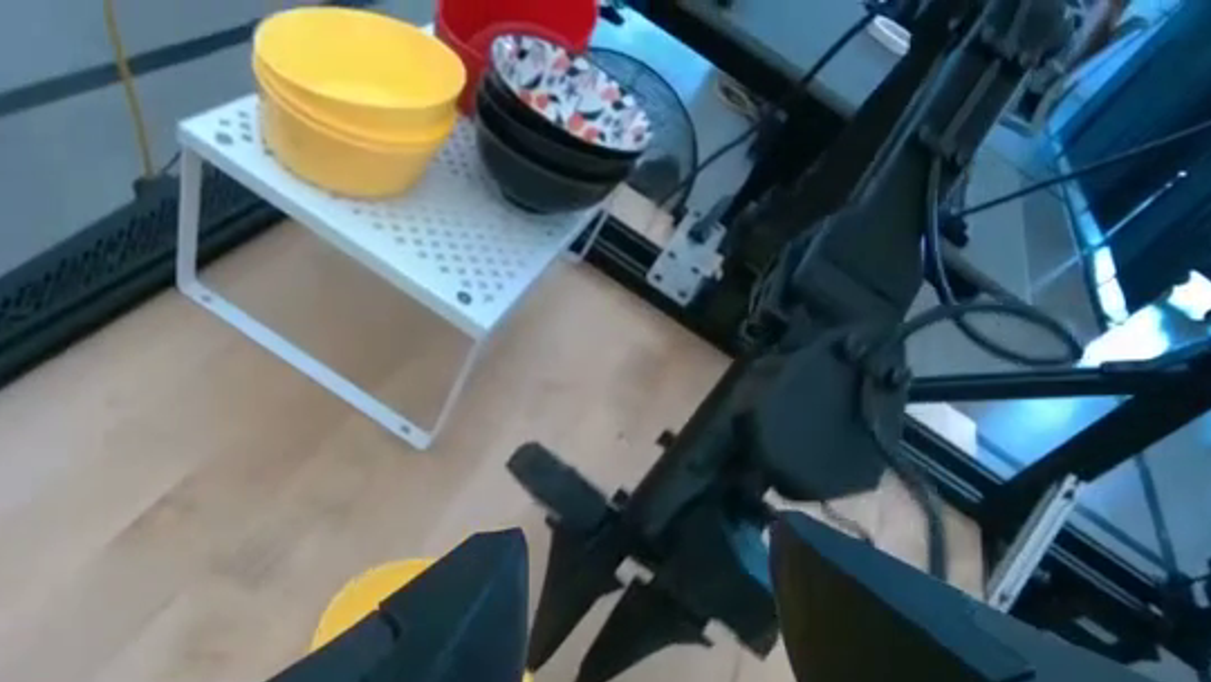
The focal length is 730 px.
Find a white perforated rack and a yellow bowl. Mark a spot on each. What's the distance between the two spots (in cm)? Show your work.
White perforated rack: at (463, 250), depth ≈ 45.7 cm
Yellow bowl: at (377, 70), depth ≈ 44.3 cm
Offset across the image ≈ 11.9 cm
Depth offset = 45.7 − 44.3 = 1.4 cm
Distance = √(offset across the image² + depth offset²) = √(11.9² + 1.4²) = 12.0 cm
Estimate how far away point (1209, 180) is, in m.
3.889
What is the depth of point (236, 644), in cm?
39.2
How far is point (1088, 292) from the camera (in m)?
4.390
